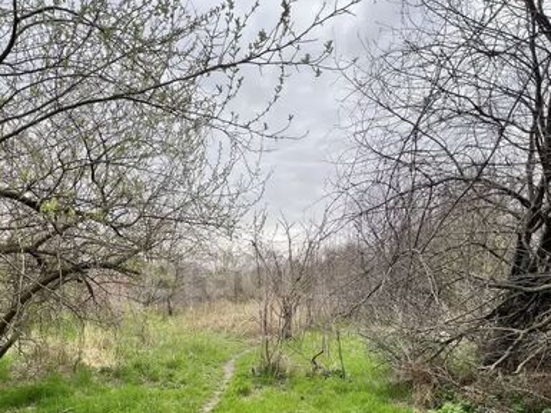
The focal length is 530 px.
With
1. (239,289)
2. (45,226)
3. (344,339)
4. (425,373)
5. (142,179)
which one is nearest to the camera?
(45,226)

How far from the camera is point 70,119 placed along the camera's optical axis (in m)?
4.10

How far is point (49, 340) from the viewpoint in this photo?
1056cm

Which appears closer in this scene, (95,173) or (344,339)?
(95,173)

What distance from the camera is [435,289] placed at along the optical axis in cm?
539

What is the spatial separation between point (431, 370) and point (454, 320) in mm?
1840

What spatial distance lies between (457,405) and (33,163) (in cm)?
587

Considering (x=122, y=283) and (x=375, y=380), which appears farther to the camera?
(x=375, y=380)

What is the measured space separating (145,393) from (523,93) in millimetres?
6840

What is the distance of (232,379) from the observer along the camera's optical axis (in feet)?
33.0

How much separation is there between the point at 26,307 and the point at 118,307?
10.4ft

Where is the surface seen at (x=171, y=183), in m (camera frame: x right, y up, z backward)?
(-1.13, 0.25, -5.65)

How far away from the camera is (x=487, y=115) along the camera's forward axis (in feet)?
19.5

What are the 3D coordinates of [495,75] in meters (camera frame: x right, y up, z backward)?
(2.37, 1.43, -6.00)

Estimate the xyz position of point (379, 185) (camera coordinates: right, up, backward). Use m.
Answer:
(1.08, 0.23, -5.74)

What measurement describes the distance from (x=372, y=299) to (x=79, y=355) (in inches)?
246

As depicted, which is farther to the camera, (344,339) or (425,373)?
(344,339)

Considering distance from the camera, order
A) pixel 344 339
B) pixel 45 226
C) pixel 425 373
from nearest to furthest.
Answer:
1. pixel 45 226
2. pixel 425 373
3. pixel 344 339

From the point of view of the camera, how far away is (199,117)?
3893 mm

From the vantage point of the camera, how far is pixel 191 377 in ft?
33.3

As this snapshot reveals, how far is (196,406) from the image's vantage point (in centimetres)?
818

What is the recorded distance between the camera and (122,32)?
3.42 metres

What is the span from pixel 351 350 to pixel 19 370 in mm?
7277
